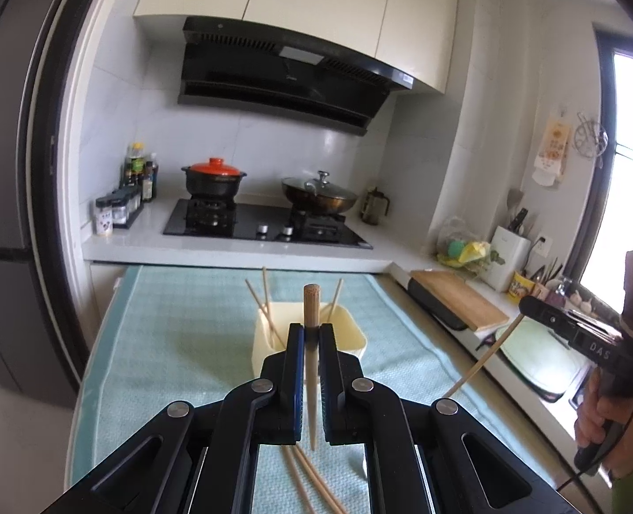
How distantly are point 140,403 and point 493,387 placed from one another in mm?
751

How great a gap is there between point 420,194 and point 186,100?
1093 mm

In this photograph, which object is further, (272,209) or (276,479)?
(272,209)

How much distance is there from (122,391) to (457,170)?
4.227 feet

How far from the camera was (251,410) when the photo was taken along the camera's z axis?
0.063m

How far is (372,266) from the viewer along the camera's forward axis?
940mm

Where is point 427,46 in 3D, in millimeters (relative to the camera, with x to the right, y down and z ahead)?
(476, -891, 829)

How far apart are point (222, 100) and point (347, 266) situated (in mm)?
839

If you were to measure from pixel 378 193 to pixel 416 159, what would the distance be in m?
0.275

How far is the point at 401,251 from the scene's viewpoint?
109.5cm

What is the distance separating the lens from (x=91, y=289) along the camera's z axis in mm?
619

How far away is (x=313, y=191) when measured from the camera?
93.8 cm

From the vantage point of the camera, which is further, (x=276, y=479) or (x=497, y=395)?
(x=497, y=395)

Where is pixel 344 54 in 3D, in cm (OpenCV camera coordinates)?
(10.6, -72.6, 77.9)

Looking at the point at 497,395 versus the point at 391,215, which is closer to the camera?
the point at 497,395

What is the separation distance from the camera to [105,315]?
454 mm

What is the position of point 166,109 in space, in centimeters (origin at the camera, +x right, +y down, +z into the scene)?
(-65.6, -66.0, 94.4)

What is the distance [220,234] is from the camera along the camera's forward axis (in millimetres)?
835

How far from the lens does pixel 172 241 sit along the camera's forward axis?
28.03 inches

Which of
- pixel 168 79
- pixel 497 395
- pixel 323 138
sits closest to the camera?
pixel 497 395

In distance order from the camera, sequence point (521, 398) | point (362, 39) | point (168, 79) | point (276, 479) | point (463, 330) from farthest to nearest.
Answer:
point (168, 79)
point (362, 39)
point (463, 330)
point (521, 398)
point (276, 479)

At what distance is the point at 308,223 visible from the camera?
105.4 centimetres

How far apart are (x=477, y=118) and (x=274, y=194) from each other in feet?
3.383
